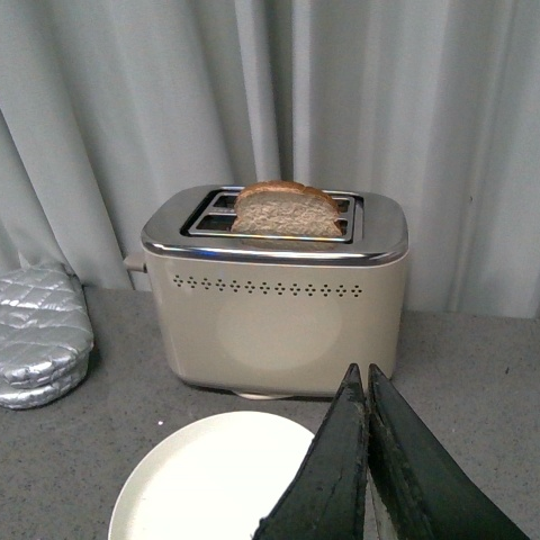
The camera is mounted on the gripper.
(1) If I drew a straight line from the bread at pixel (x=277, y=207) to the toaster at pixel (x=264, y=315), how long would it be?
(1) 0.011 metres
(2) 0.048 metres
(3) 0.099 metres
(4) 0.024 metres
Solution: 3
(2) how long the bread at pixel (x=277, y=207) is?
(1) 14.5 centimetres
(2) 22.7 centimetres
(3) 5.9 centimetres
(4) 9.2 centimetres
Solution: 4
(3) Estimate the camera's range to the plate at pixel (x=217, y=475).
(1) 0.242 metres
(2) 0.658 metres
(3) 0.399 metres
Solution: 3
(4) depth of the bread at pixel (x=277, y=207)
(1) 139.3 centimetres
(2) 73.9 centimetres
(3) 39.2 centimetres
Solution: 3
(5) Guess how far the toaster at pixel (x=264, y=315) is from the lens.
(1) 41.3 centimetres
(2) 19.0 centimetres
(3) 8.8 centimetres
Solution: 1
